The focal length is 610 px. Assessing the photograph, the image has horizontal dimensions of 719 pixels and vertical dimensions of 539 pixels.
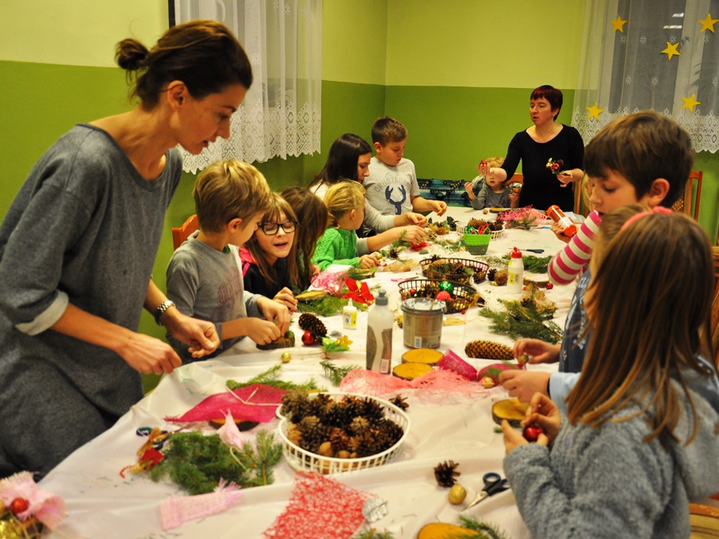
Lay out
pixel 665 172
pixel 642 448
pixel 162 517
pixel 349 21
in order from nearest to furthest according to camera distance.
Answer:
pixel 642 448 < pixel 162 517 < pixel 665 172 < pixel 349 21

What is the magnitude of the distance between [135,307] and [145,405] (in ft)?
0.78

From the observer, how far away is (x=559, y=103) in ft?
14.3

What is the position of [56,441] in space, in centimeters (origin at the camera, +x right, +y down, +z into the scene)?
(-68, 39, 136)

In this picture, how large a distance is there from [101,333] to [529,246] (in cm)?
254

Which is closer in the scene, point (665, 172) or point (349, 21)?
point (665, 172)

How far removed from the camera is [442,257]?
2.95m

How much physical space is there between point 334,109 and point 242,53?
3801 mm

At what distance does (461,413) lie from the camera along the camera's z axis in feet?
4.73

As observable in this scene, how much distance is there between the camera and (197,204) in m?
2.01

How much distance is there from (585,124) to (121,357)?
17.1ft

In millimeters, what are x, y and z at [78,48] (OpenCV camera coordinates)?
(-1131, -890, 2446)

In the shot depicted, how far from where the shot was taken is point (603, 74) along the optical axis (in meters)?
5.46

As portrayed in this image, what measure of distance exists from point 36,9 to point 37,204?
1.43 m

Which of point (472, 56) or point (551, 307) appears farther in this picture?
point (472, 56)

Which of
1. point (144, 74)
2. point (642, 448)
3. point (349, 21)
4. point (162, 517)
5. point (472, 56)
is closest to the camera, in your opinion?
point (642, 448)

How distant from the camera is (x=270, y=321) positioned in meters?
1.92

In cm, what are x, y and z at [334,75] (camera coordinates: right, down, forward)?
(-21, -162, 507)

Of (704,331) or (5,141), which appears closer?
(704,331)

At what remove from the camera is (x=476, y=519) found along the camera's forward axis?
1.09 metres

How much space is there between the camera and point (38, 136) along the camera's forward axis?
230 centimetres

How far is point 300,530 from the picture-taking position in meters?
1.03

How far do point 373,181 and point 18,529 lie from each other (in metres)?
3.41
